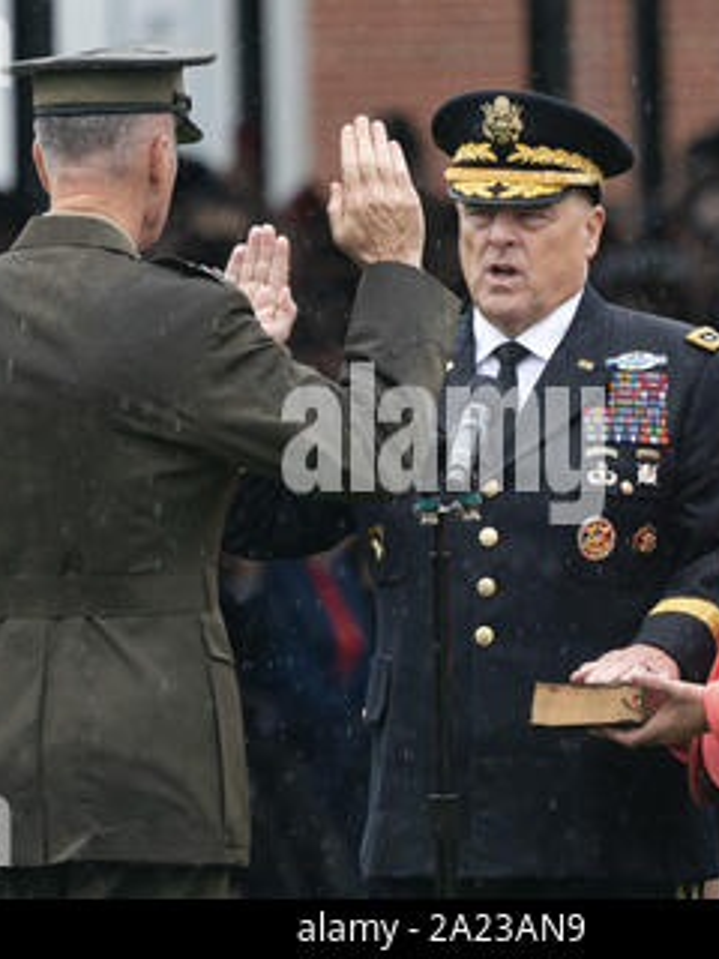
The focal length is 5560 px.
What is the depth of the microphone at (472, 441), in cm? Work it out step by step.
Opposite edges: (482, 375), (456, 493)
Actual span across the line of sight ≈ 17.8 cm
Span in pixels = √((482 − 456)² + (493 − 375)²) = 121 px
Depth = focal length × actual span / span in pixels = 5560 × 17.8 / 121 = 817.9 cm
